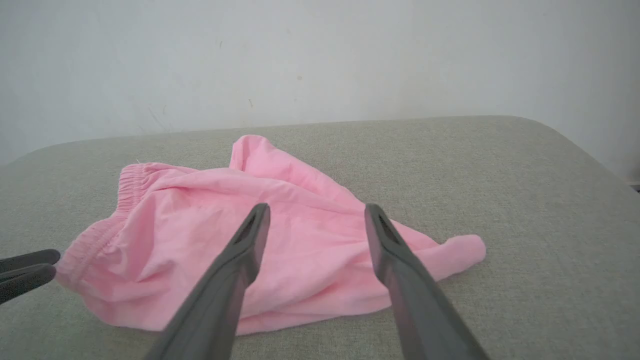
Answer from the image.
How far away from the viewer does the point at (442, 16) sit?
The point at (442, 16) appears at a camera distance of 0.435m.
the camera and the point at (115, 20) more than 0.2m apart? Write 1 for yes and 0 for no.
1
Which object, the point at (462, 197) or the point at (510, 21), has more distance to the camera?
Between the point at (462, 197) and the point at (510, 21), the more distant from the lens is the point at (510, 21).
How far away does the point at (163, 63) sit from the point where this was shot?
The estimated depth of the point at (163, 63) from the camera is 0.532m.
how far away is the point at (136, 308) from the camera in this shot
Looking through the camera, the point at (136, 308) is about 0.165m away.
What's the depth to the point at (117, 273)?
The distance from the camera to the point at (117, 273) is 0.161m.
